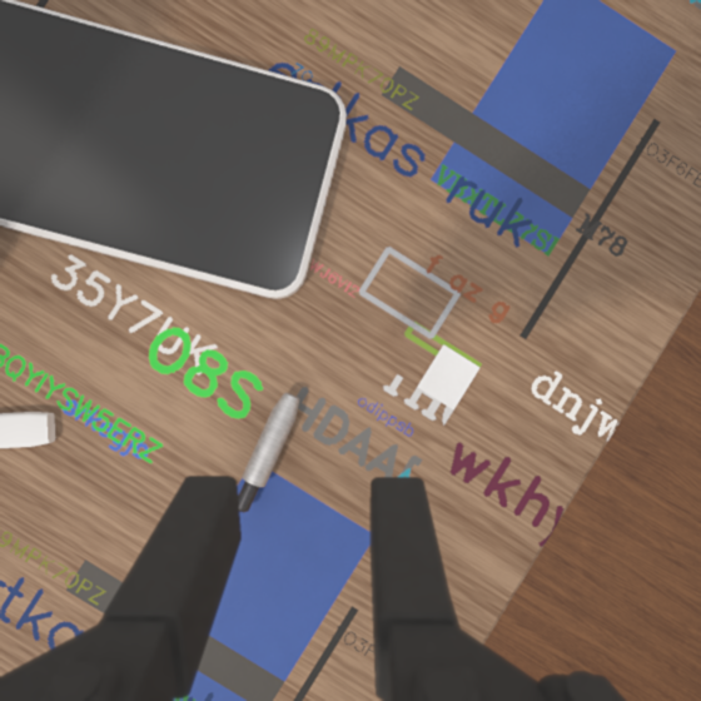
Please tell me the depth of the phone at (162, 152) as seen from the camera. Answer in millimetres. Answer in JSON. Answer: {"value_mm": 168}
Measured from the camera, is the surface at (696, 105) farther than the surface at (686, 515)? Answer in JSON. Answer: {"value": false}
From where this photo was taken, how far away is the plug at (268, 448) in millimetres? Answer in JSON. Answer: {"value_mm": 167}
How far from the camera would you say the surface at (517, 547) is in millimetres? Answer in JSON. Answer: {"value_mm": 178}
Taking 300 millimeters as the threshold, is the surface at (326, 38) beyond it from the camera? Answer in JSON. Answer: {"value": false}
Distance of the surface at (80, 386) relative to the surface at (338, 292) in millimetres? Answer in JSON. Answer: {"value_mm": 98}
